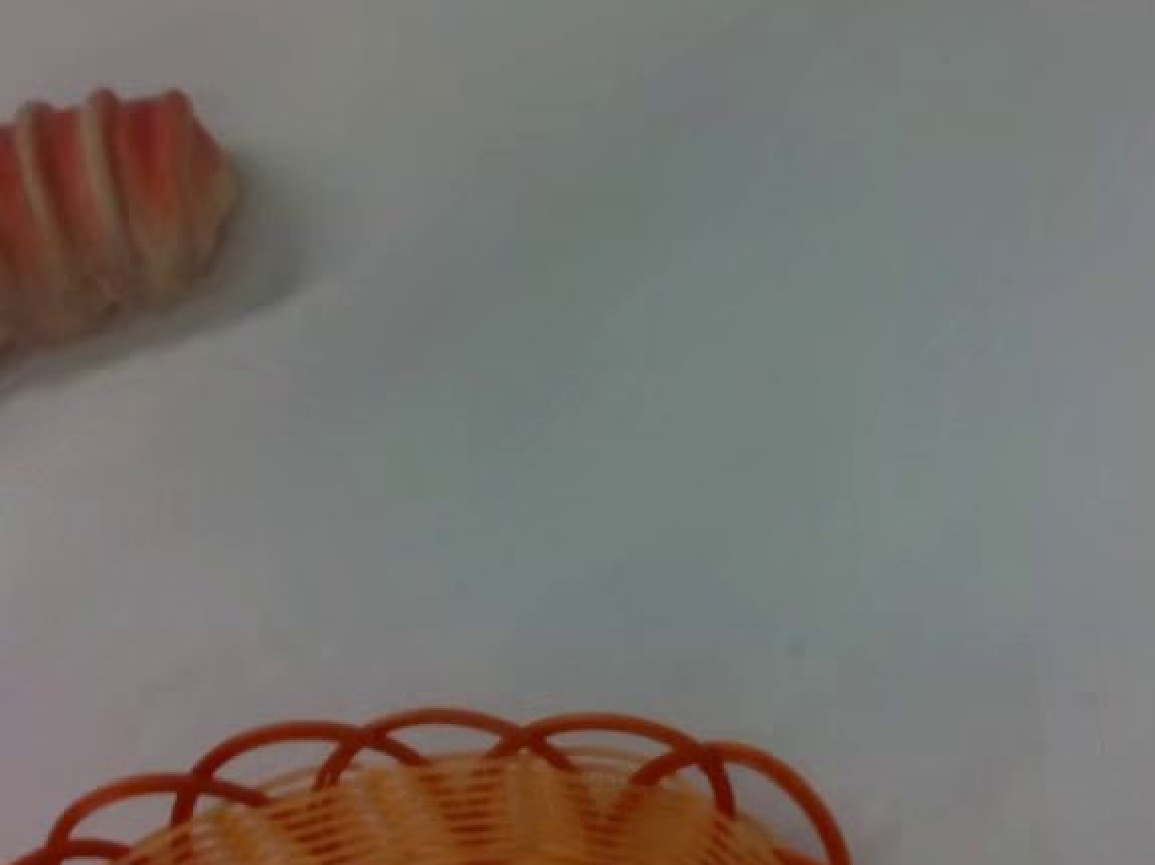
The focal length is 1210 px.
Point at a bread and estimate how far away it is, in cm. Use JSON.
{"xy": [101, 184], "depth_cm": 31.1}
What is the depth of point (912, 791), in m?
0.267
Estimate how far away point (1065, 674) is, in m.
0.276
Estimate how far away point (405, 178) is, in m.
0.353
